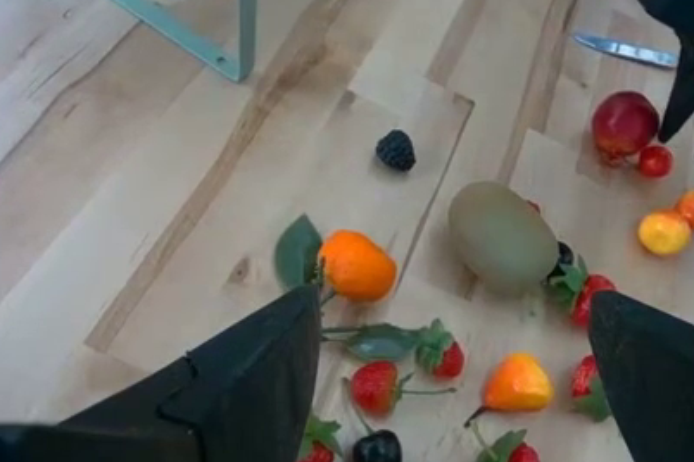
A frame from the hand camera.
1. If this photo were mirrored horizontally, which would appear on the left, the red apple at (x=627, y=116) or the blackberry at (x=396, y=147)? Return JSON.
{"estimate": "the red apple"}
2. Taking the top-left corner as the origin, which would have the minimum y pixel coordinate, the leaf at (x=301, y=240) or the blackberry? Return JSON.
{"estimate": "the blackberry"}
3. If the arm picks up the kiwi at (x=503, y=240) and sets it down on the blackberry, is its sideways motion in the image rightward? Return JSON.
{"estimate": "no"}
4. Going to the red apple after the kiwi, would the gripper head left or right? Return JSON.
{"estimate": "right"}
